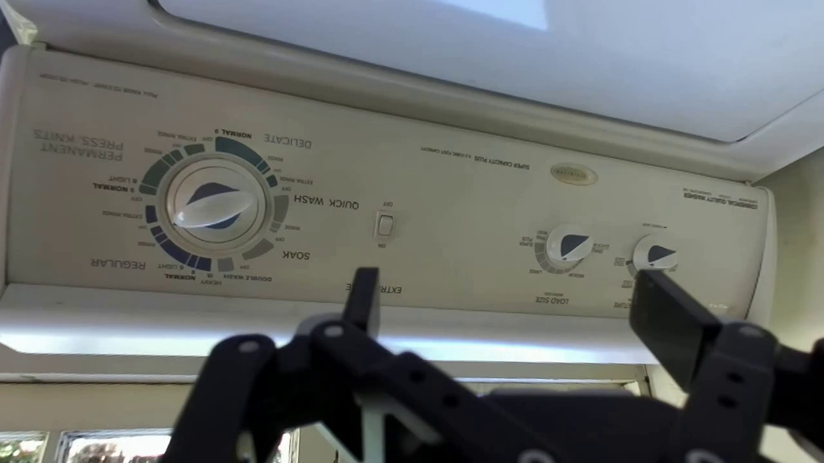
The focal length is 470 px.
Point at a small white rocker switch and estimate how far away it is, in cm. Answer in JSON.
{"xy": [385, 226], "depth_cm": 36.5}
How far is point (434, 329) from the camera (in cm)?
37.7
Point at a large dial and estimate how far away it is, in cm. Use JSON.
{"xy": [215, 205], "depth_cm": 29.9}
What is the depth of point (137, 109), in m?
0.305
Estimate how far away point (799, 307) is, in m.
0.507
